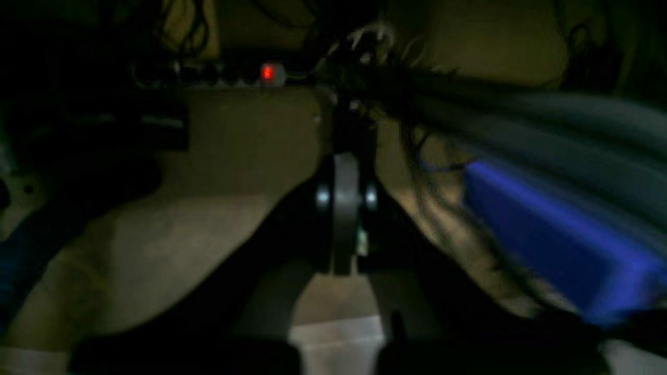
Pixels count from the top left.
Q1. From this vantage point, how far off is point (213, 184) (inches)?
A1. Depth: 30.3 in.

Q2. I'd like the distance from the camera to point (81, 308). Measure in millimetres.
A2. Approximately 873 mm.

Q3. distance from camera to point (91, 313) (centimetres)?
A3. Roughly 88.7 cm from the viewpoint.

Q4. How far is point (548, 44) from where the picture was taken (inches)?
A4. Estimated at 32.2 in.

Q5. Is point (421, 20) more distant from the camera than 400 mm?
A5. yes

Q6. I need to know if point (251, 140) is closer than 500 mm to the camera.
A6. no

